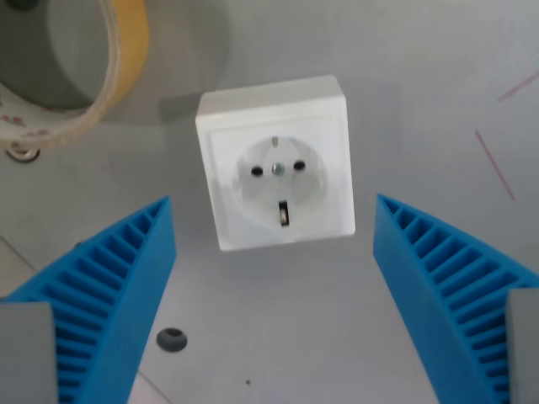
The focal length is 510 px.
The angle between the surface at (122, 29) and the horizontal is 89 degrees.
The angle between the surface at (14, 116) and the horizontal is 89 degrees.
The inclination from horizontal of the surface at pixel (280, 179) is 10 degrees.
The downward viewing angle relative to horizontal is 67 degrees.
